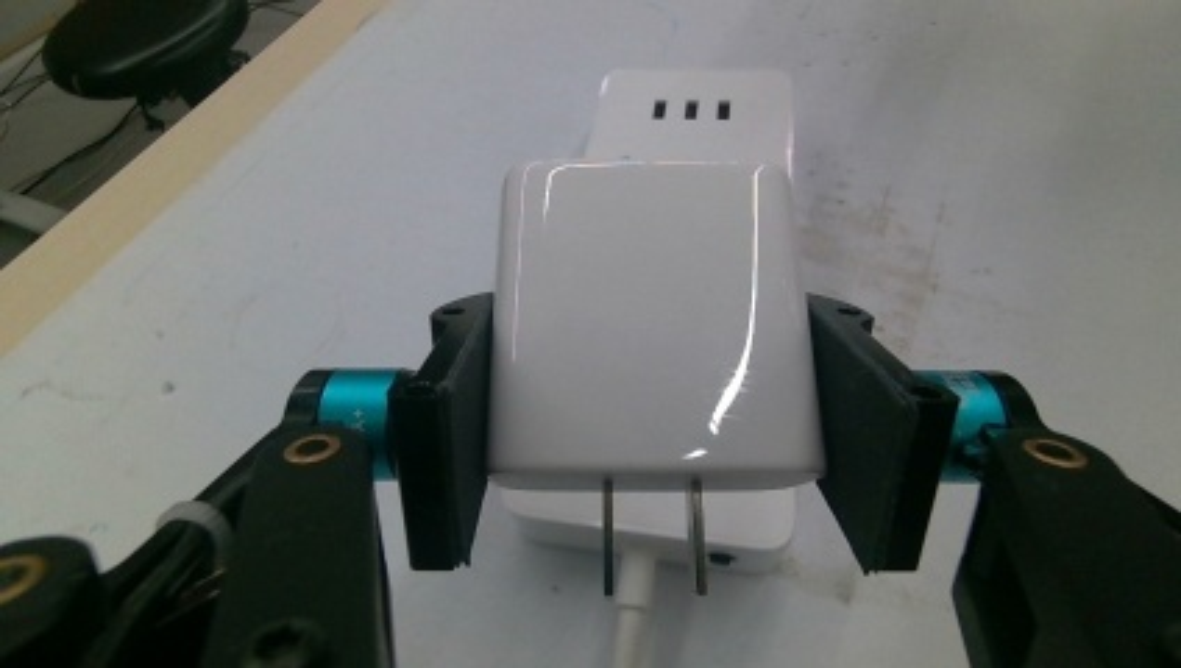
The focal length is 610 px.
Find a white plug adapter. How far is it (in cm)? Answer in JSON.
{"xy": [653, 382], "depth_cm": 9.0}
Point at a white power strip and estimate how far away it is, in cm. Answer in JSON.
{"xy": [678, 118], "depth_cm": 26.5}
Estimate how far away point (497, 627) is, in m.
0.190
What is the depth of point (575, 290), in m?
0.093
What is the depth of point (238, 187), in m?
0.323
